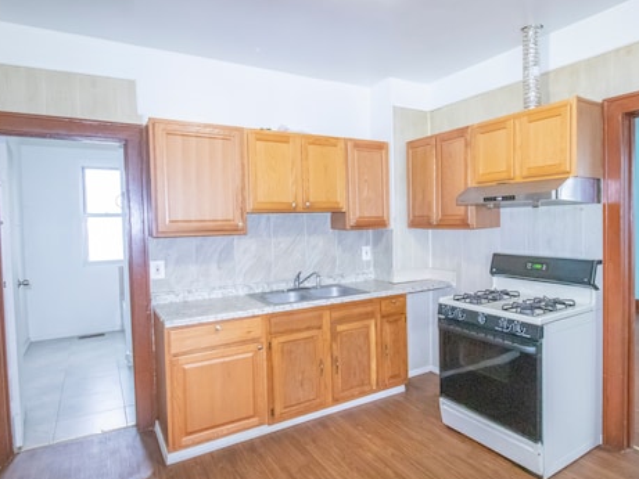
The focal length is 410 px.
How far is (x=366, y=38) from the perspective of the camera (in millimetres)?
2844

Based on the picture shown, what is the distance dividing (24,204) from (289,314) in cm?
440

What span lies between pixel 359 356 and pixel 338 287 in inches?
27.2

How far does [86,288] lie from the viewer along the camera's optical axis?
5812 mm

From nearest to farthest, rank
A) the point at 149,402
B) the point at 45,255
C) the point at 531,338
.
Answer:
1. the point at 531,338
2. the point at 149,402
3. the point at 45,255

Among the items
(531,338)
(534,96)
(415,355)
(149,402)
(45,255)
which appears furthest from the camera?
(45,255)

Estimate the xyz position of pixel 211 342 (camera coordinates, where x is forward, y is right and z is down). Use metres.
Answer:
(2.65, -0.66, 0.65)

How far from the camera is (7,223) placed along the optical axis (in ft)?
10.1

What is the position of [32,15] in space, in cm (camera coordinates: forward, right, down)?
(265, -170, -134)

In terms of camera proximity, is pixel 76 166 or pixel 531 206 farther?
pixel 76 166

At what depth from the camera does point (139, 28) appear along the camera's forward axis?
9.11 feet

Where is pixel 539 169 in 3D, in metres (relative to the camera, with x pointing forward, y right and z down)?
(2.46, 1.38, -0.44)

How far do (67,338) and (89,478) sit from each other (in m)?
3.72

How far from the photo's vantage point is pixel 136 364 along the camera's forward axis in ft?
9.98

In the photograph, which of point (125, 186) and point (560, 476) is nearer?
point (560, 476)

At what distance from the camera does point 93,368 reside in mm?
4482

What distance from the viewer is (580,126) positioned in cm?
229

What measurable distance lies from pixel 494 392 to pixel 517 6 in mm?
2346

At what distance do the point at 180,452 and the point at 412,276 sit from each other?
7.41 feet

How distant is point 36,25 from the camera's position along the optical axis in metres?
2.76

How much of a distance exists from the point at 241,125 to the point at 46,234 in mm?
3708

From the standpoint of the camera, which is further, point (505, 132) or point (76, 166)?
point (76, 166)

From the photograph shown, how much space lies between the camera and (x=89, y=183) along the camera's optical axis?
5829 mm
